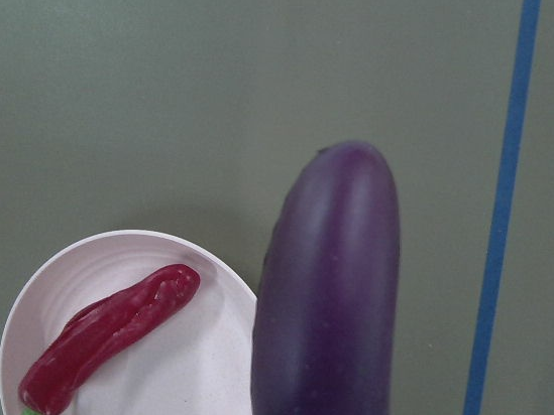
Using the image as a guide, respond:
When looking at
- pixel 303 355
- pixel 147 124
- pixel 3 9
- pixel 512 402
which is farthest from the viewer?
pixel 3 9

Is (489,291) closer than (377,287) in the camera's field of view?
No

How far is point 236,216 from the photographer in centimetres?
32.3

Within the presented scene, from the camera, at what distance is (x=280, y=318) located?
147 mm

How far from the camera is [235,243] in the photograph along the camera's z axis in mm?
323

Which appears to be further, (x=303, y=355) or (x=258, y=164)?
(x=258, y=164)

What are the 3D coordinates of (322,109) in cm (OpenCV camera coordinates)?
(3.0, -6.6, 31.2)

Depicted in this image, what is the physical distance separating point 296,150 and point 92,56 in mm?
166

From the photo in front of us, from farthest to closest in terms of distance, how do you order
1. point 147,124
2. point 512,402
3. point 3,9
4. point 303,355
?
point 3,9, point 147,124, point 512,402, point 303,355

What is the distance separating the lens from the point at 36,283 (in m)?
0.320

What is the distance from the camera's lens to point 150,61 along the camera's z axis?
1.101 feet

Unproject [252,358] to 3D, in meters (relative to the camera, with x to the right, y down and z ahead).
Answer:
(-0.008, 0.050, 0.154)

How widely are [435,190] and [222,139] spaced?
14.6 centimetres

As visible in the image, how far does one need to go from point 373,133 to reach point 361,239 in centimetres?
16.6

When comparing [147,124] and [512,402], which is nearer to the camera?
[512,402]

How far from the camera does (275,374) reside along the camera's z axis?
0.471 ft

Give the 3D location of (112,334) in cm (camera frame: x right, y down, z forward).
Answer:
(-10.7, 8.3, 30.8)

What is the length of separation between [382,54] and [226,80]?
0.106 m

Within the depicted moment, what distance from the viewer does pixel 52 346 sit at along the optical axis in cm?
30.9

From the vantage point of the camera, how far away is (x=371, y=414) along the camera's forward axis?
0.151m

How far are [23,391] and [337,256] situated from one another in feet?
0.875

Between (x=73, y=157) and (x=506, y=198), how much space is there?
0.983 feet

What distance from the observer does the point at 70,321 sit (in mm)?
311
